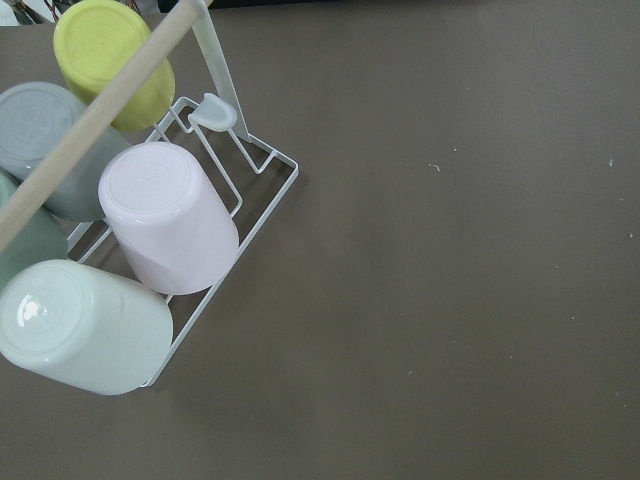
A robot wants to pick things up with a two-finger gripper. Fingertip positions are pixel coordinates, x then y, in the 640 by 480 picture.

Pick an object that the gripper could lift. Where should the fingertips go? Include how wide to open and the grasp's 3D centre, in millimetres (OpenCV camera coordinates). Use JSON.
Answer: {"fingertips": [[203, 162], [243, 111]], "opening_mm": 42, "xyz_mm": [-60, -66, 291]}

